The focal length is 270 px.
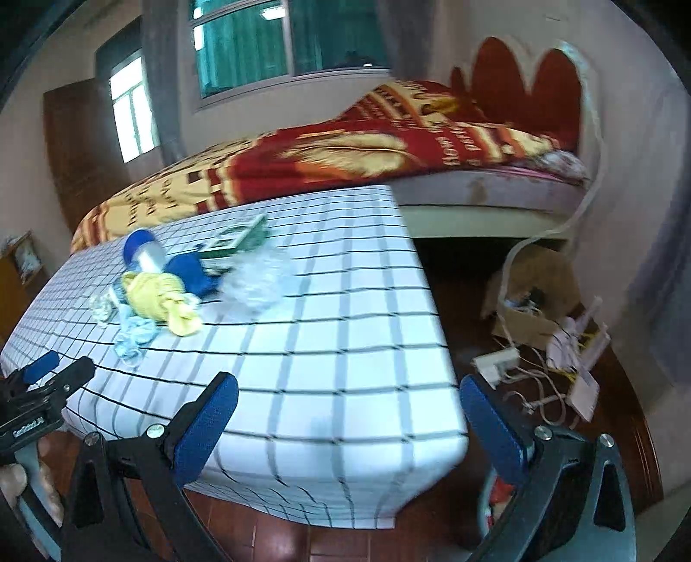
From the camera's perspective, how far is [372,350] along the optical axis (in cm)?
21.0

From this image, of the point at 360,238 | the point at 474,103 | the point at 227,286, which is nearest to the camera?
the point at 227,286

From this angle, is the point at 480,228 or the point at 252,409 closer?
the point at 252,409

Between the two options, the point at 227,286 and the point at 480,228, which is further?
the point at 480,228

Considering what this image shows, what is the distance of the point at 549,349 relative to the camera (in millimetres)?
628

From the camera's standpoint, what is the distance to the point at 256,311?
265mm

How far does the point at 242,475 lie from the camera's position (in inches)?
6.20

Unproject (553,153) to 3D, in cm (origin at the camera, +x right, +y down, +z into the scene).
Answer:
(59.5, -41.6, 50.1)

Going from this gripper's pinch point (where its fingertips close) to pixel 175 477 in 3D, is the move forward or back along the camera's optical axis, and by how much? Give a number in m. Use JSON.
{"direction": "back", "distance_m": 0.077}

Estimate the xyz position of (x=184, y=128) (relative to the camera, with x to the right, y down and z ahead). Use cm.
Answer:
(-134.6, -140.5, 154.1)

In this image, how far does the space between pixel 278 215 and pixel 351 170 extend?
203mm

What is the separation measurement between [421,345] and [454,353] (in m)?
0.57

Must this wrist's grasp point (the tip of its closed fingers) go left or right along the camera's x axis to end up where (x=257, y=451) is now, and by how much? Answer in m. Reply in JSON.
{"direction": "left", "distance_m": 0.064}

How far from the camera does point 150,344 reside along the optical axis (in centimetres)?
24.3

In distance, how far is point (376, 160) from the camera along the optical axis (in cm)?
54.4

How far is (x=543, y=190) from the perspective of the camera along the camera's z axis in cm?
56.4

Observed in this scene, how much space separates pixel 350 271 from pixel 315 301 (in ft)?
0.19

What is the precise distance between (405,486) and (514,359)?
1.832 ft

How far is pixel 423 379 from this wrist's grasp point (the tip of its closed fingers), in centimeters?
7.9

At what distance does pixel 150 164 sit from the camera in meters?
1.94

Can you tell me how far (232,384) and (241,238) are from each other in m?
0.25

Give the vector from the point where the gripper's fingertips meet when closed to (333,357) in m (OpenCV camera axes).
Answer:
(-0.012, 0.011, 0.080)

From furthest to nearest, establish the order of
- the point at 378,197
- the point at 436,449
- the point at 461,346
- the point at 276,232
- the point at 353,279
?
the point at 461,346 → the point at 378,197 → the point at 276,232 → the point at 353,279 → the point at 436,449

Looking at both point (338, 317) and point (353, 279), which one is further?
point (353, 279)

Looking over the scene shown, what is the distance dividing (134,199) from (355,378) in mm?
850

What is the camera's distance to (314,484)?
16.5cm

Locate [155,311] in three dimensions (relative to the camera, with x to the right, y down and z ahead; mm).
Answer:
(-221, 15, 246)
